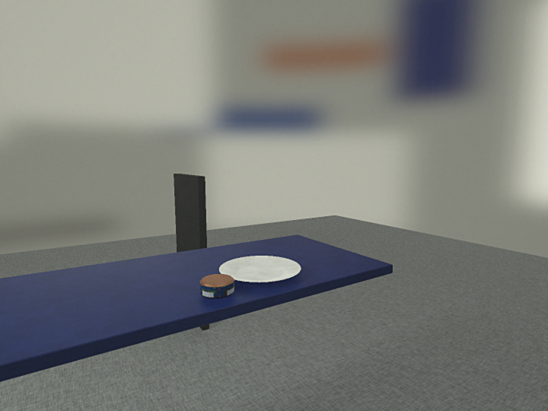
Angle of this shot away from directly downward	82 deg
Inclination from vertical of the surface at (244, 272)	90 deg
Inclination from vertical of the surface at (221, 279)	90 deg
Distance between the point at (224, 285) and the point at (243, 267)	22.0cm
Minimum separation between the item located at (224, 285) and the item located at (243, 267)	1.3cm
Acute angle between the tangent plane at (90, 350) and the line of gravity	0 deg
